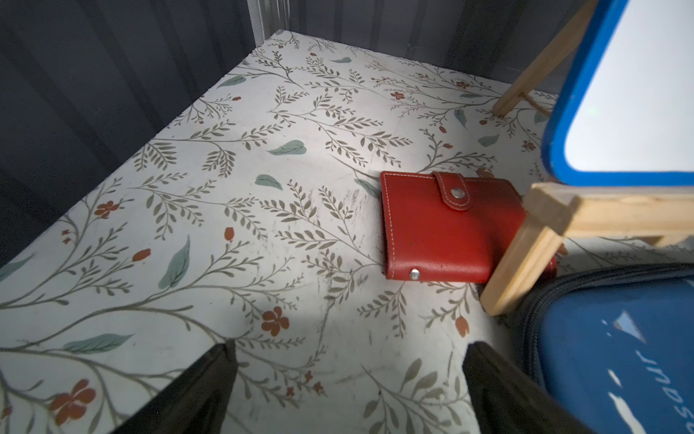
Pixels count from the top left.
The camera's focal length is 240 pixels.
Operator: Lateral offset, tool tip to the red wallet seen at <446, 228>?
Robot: 6.5cm to the right
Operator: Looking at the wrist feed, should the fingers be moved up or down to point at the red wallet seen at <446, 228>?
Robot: up
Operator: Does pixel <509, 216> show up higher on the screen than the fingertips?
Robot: yes
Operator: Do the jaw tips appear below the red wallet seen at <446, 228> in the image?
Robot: yes
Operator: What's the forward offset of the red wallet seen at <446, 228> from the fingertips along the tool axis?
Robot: 7.4cm
